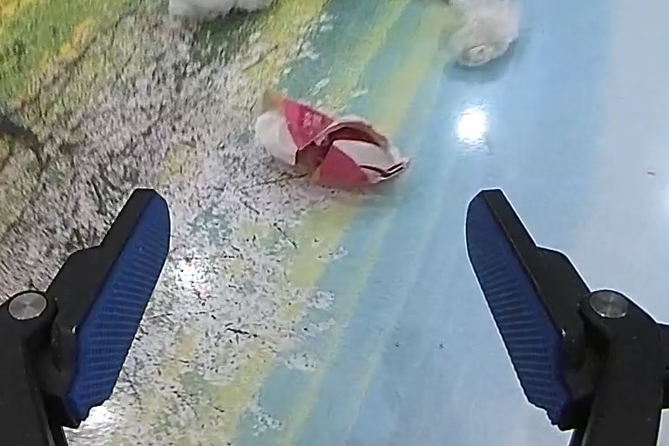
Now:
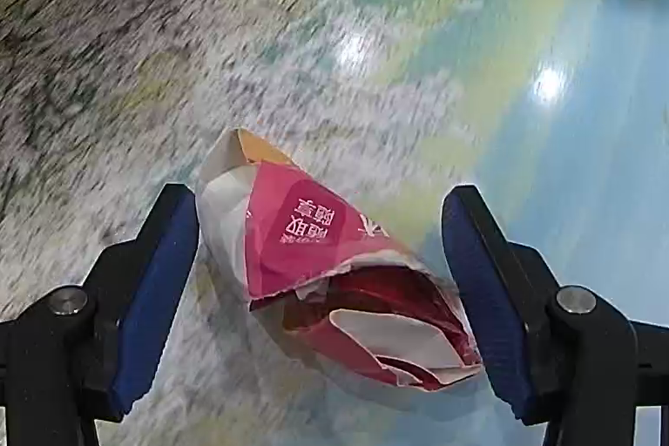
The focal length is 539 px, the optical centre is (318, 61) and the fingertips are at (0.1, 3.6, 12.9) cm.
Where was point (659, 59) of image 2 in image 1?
[484, 110]
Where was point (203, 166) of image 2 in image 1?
[220, 207]
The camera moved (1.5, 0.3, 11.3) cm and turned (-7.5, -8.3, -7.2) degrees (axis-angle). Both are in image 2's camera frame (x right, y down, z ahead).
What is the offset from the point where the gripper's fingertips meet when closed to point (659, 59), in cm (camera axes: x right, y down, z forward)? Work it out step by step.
Match in image 1: (484, 110)
Lens distortion: too large to triangulate
Depth by eye ≈ 14.9 cm
Right of the camera ≈ 11.1 cm
Down from the camera ≈ -0.1 cm
From the fingertips = (right, down, depth) - fingertips = (11.1, -0.1, 14.9) - (0.1, 3.6, 12.9) = (11.0, -3.7, 2.0) cm
Between the fingers? no
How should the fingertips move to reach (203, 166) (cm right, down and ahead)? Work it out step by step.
Match in image 1: (220, 207)
Lens distortion: small
With the camera's turn undone = (220, 207) rotated by (7.5, 8.3, 7.2) degrees = (288, 124)
Parallax in x = 288 - 203 = 85 px
Pixels from centre = 288 - 318 = -30 px
Depth = (focal length × move right - pixels from centre × move ahead) / parallax = (539 × 1.5 - (-30) × 11.3) / 85 = (808.5 - (-339)) / 85 = 1147.5 / 85 = 13.5 cm
Right of the camera = (x - centre x) × depth / focal length = (203 - 318) × 13.5 / 539 = -2.9 cm
Down from the camera = (y - centre y) × depth / focal length = (166 - 61) × 13.5 / 539 = 2.6 cm
From the fingertips = (right, down, depth) - fingertips = (-2.9, 2.6, 13.5) - (0.1, 3.6, 12.9) = (-3.0, -1.0, 0.6) cm
Between the fingers? maybe
